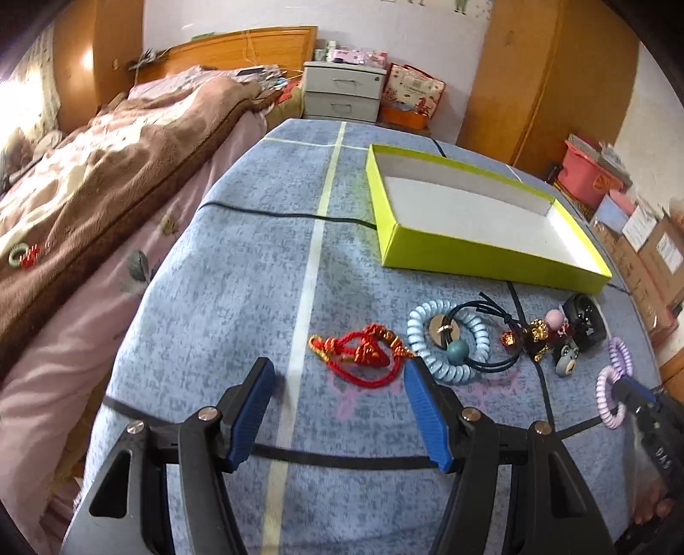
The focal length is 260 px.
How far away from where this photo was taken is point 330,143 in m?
0.305

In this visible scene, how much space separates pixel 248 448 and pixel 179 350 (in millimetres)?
72

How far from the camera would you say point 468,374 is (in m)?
0.126

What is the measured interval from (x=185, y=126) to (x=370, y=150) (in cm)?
58.5

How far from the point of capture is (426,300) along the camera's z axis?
0.161 metres

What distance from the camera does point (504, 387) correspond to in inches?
4.96

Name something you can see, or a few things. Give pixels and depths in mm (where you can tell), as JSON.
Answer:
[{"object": "brown blanket", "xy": [107, 170]}, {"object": "lime-green open box", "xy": [483, 252], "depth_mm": 154}, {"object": "red knotted cord bracelet", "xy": [359, 352]}, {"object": "light-blue coil band", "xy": [446, 341]}]

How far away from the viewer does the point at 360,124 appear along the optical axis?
0.372 meters

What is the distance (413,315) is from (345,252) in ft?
0.207

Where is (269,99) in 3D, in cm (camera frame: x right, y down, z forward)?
(-28.9, -82.4, 85.8)

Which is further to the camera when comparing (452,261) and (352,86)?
(352,86)

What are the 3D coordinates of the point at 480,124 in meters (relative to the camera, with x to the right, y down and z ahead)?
(0.820, -0.980, 1.110)

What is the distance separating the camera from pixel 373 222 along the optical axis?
20.0 cm

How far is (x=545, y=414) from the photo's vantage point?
0.368ft

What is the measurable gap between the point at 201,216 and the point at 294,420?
159 mm

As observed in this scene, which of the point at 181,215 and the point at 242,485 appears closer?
the point at 242,485

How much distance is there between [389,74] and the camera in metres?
1.121

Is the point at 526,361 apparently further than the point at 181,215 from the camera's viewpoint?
No
